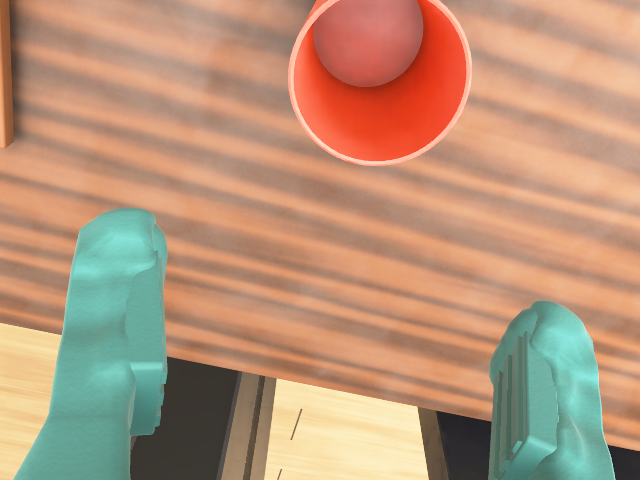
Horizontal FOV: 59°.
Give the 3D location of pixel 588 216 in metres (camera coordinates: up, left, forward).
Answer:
(0.015, -0.166, 0.349)

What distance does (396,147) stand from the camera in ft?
0.77

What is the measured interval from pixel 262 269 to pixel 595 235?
0.703 ft

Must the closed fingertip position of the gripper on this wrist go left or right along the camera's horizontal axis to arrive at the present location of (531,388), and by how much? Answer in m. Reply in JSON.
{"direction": "right", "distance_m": 0.033}

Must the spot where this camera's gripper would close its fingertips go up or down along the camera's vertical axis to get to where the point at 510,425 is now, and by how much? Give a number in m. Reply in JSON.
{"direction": "down", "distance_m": 0.021}

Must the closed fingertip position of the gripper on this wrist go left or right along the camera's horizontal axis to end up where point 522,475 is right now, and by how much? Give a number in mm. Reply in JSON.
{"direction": "right", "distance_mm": 29}

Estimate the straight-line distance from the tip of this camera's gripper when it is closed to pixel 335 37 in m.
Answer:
0.20

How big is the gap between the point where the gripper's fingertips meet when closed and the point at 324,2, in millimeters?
122

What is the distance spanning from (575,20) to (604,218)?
124 mm

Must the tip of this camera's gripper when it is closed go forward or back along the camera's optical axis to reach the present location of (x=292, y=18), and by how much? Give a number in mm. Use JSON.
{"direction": "forward", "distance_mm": 171}

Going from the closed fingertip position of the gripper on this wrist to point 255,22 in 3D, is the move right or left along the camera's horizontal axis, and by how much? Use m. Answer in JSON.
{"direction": "left", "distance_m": 0.038}

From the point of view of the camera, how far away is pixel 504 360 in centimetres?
11.9

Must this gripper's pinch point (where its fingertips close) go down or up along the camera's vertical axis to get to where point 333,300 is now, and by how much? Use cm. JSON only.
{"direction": "down", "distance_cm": 3.0}

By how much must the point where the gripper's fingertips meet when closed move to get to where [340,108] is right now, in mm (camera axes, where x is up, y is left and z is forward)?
(74, -6, 144)

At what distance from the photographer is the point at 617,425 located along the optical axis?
443 mm

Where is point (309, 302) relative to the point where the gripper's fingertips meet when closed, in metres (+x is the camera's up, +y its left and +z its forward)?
(-0.031, 0.011, 0.266)

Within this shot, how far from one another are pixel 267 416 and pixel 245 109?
1.769ft

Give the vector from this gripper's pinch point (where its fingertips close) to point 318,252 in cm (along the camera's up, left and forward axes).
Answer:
(0.4, 0.5, 24.5)

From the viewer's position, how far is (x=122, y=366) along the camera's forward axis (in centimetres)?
8.1

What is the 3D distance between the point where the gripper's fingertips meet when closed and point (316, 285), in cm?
26.0
